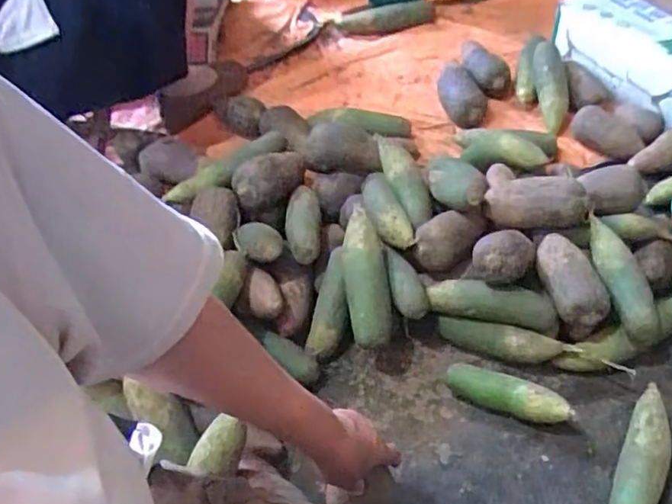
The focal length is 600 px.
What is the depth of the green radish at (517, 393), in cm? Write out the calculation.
Endpoints: (445, 375), (574, 415)
Actual size ≈ 18.3 cm
Size in the image = √((574 - 445)² + (415 - 375)²) = 135 px
Depth = focal length × actual size / size in the image = 600 × 18.3 / 135 = 81.3 cm
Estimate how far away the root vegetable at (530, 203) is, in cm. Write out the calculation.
Endpoints: (485, 203), (588, 201)
Actual size ≈ 15.5 cm
Size in the image = √((588 - 485)² + (203 - 201)²) = 103 px
Depth = focal length × actual size / size in the image = 600 × 15.5 / 103 = 90.3 cm
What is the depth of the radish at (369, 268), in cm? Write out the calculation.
Endpoints: (355, 205), (377, 347)
Actual size ≈ 20.1 cm
Size in the image = √((377 - 355)² + (347 - 205)²) = 144 px
Depth = focal length × actual size / size in the image = 600 × 20.1 / 144 = 83.8 cm
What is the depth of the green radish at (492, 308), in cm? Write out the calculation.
Endpoints: (426, 290), (557, 316)
Actual size ≈ 19.1 cm
Size in the image = √((557 - 426)² + (316 - 290)²) = 134 px
Depth = focal length × actual size / size in the image = 600 × 19.1 / 134 = 85.5 cm
